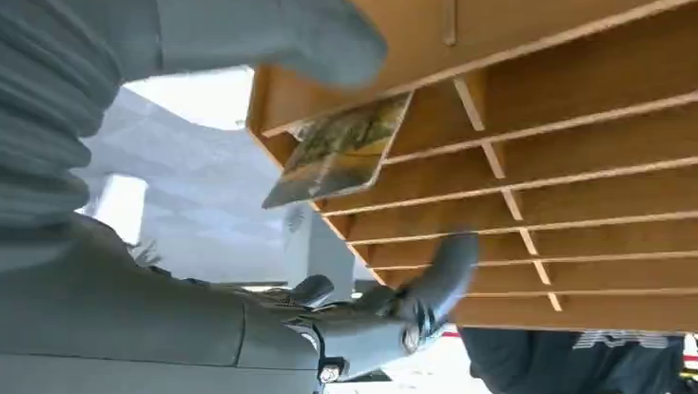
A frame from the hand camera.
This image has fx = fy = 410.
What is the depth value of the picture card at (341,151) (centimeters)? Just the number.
15

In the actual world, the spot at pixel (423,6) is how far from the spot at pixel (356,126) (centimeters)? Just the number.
5

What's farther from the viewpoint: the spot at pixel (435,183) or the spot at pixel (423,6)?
spot at pixel (435,183)

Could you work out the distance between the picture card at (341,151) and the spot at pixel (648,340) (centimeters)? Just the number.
90

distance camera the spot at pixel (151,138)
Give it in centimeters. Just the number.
222

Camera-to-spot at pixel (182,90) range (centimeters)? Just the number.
23

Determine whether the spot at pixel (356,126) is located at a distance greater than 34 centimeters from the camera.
no

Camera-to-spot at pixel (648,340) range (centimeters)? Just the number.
76

